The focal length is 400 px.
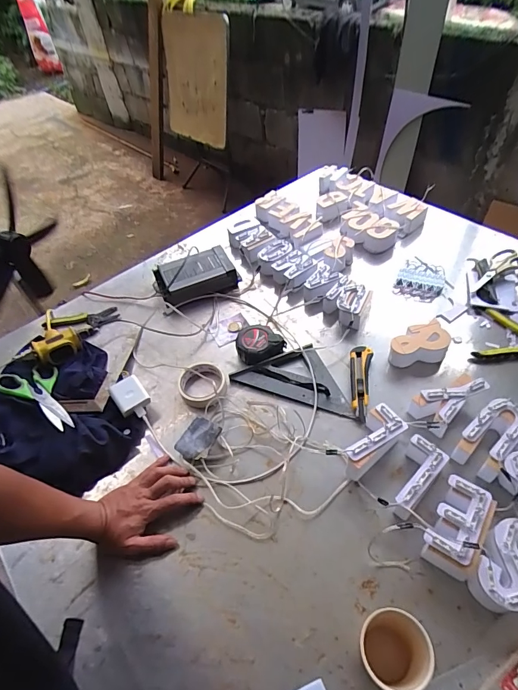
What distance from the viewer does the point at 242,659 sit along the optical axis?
0.491 metres

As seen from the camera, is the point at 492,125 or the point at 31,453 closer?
the point at 31,453

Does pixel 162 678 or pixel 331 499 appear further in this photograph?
pixel 331 499

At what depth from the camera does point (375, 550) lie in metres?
0.557

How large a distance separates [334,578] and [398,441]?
0.234 meters

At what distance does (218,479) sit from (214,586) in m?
0.150

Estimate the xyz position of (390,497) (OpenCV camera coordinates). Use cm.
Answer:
(20.2, 23.4, 60.7)

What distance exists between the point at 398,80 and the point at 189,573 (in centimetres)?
191.1

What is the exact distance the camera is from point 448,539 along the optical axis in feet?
1.697

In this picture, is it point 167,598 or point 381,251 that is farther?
point 381,251

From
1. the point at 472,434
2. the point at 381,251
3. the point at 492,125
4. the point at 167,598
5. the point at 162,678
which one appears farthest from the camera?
the point at 492,125

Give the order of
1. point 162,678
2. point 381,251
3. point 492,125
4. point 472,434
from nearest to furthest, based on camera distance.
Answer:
1. point 162,678
2. point 472,434
3. point 381,251
4. point 492,125

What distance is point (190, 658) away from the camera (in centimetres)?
49.7

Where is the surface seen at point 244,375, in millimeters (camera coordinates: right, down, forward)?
(-28, 59, 765)

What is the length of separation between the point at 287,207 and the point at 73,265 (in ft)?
6.651

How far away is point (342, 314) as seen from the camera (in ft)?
2.712

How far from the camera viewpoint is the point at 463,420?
682 mm

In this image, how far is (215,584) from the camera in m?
0.547

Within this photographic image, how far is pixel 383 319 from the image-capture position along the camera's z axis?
34.11 inches

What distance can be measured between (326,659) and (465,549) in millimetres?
220

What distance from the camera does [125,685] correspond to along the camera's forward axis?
48.4cm

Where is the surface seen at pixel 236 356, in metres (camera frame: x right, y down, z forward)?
(-0.047, 0.023, 0.810)

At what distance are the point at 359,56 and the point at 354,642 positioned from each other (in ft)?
6.707
